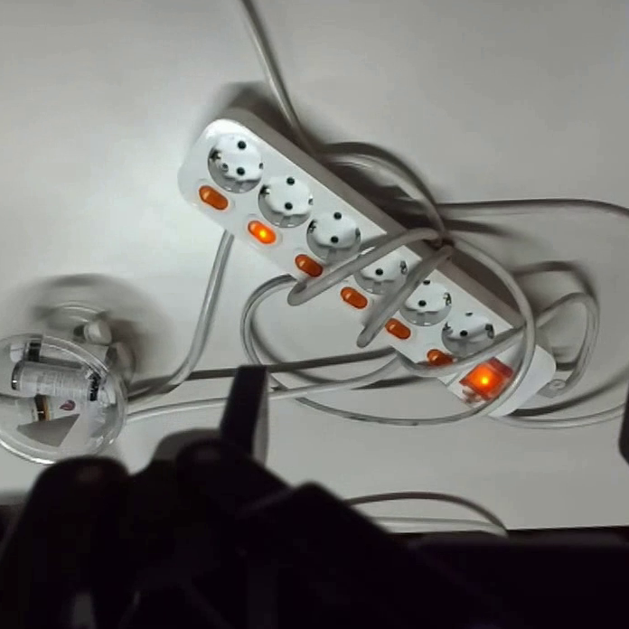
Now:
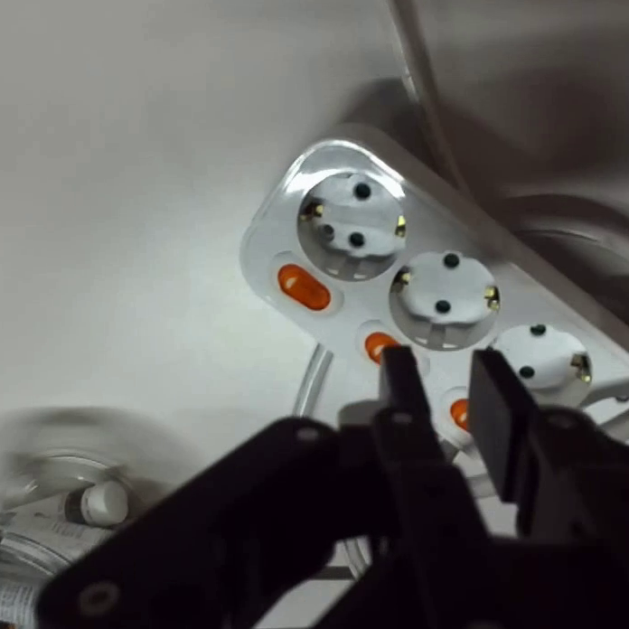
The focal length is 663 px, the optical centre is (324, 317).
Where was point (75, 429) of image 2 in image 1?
[76, 289]
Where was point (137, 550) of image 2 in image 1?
on the gripper
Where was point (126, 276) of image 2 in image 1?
[106, 192]
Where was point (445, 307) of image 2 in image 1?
[289, 206]
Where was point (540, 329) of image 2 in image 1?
[338, 215]
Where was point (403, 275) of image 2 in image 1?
[265, 189]
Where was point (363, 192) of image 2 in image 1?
[242, 145]
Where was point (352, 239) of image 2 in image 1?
[238, 170]
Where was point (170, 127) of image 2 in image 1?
[132, 103]
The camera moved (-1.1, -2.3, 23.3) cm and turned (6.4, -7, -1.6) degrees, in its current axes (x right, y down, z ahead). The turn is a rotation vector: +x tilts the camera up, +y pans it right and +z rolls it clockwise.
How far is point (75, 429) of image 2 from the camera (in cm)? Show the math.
Match in image 1: (76, 289)
Lens distortion: small
With the camera's turn undone = (76, 289) rotated by (-6.4, 7, 1.6) degrees = (164, 357)
Parallax in x = 164 - 75 = 89 px
Pixels from centre = 164 - 324 = -160 px
Depth = (focal length * move right - pixels from centre * move ahead) / parallax = (663 * (-1.1) - (-160) * 23.3) / 89 = (-729.3 - (-3728)) / 89 = 2998.7 / 89 = 33.7 cm
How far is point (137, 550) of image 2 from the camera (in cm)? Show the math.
Match in image 1: it moves with the camera, so can't triangulate
Estimated depth: about 9.0 cm
